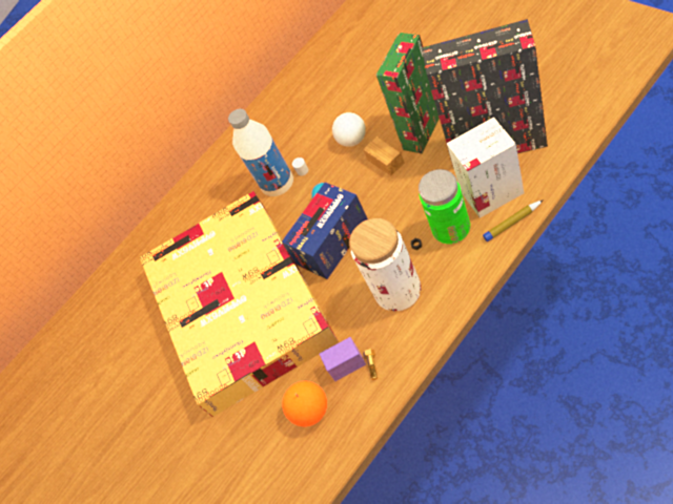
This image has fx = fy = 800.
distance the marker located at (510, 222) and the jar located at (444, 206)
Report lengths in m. 0.12 m
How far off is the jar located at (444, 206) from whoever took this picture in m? 1.13 m
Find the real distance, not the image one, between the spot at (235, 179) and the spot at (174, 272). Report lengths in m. 0.23 m
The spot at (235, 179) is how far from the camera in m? 1.42 m
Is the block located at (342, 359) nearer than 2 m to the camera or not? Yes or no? Yes
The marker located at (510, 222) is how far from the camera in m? 1.19 m
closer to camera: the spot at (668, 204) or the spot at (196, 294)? The spot at (196, 294)
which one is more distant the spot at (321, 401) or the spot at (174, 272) The spot at (174, 272)
